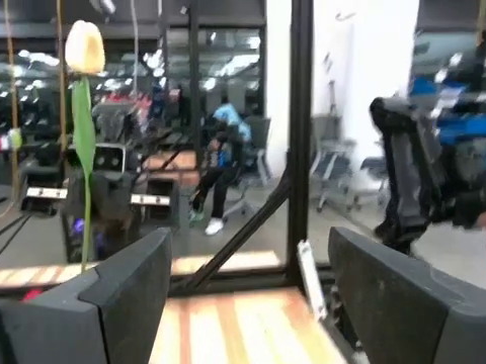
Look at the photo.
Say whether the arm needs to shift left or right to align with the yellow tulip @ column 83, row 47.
Left
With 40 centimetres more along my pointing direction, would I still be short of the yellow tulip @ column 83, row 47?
Nope
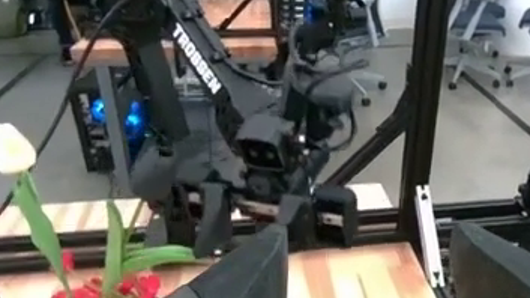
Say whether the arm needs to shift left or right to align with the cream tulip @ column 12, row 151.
Left
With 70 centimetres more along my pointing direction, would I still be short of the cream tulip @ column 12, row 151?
Nope
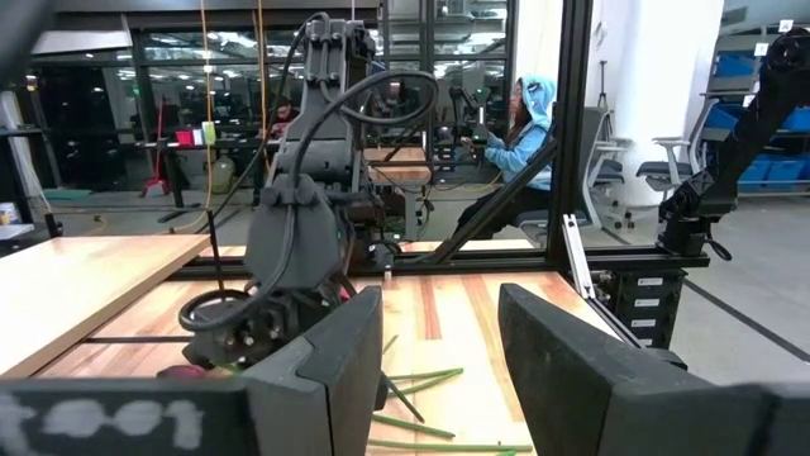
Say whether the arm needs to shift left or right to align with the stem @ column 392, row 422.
Left
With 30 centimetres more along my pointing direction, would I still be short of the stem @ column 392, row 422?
Nope
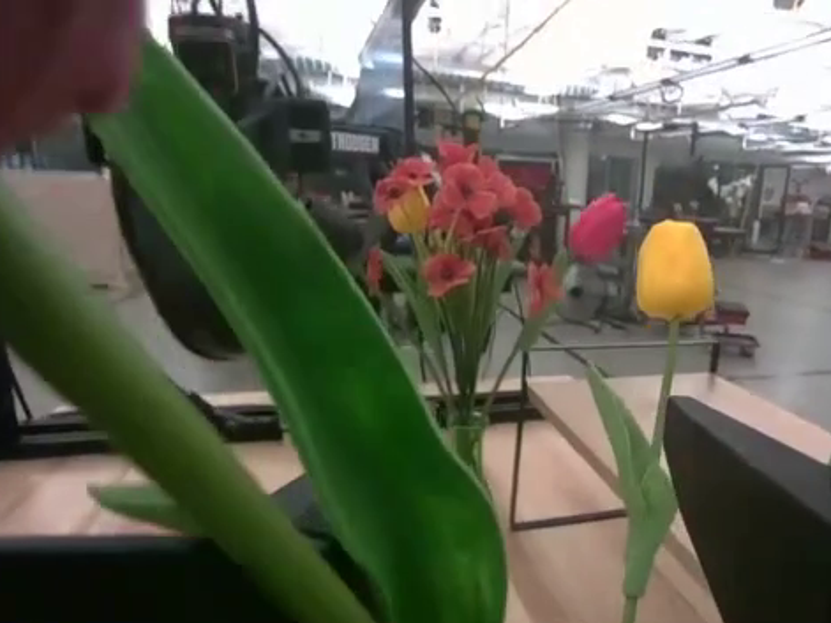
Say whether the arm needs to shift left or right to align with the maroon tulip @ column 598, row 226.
Right
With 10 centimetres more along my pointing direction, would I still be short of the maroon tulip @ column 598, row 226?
Yep
